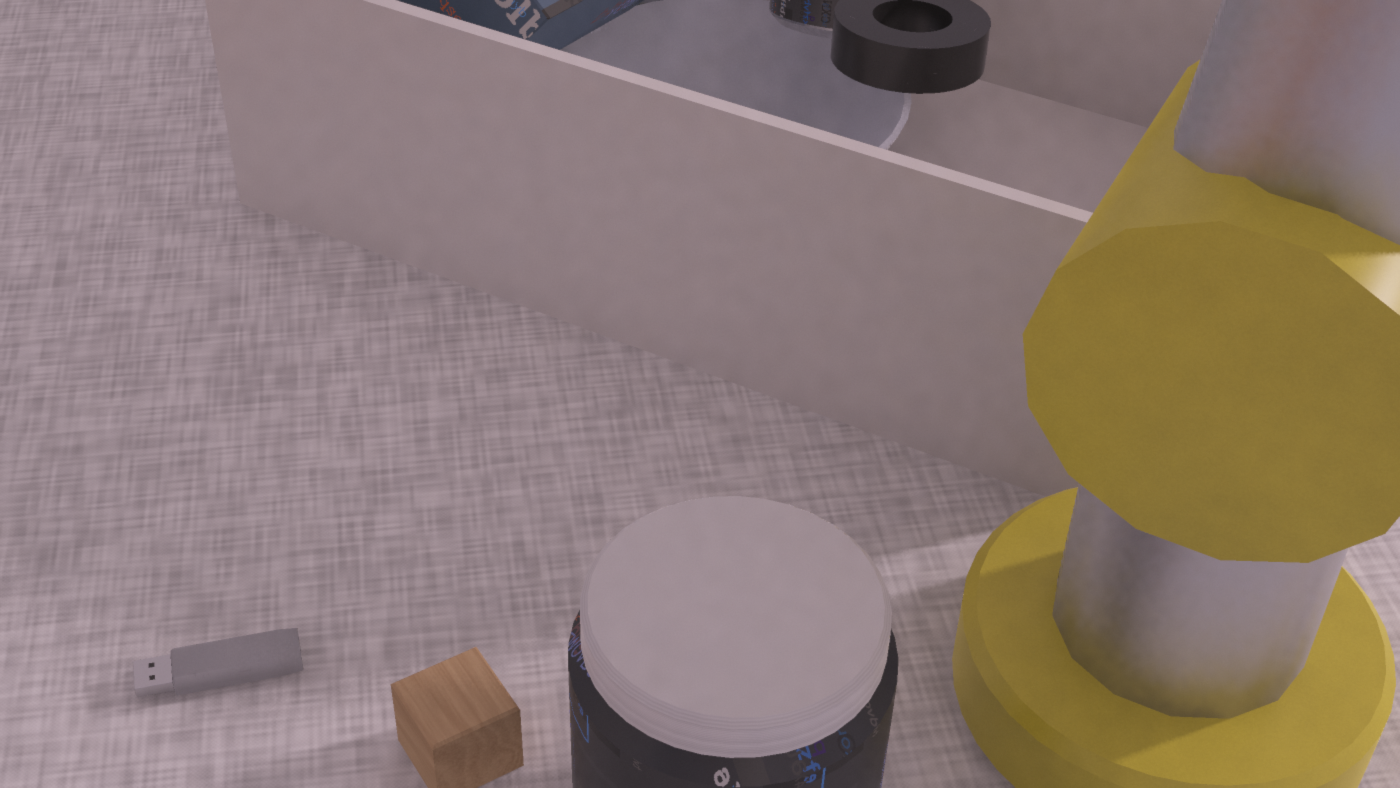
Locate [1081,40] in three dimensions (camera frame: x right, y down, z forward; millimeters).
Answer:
(175, -162, 827)

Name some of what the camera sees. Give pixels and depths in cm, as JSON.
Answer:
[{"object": "jar", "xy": [731, 653], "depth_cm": 44.8}, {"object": "block", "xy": [458, 723], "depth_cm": 53.3}]

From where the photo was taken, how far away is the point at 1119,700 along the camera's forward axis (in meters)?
0.54

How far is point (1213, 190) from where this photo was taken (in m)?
0.42

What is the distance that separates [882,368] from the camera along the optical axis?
25.81 inches

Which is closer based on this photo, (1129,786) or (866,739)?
(866,739)

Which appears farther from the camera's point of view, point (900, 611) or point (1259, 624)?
point (900, 611)

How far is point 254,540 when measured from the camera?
627mm

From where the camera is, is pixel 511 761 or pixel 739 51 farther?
pixel 739 51

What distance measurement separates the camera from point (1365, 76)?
0.39 m

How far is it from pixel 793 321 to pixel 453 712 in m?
0.21

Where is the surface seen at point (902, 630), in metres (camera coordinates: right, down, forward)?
(0.068, 0.079, 0.603)

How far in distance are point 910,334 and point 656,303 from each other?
0.11m

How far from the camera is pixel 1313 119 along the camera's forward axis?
15.85 inches

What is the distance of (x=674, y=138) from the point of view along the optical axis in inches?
25.17

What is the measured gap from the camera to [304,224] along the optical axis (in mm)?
766

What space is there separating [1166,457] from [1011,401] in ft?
0.59

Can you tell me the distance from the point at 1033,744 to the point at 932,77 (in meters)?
0.28
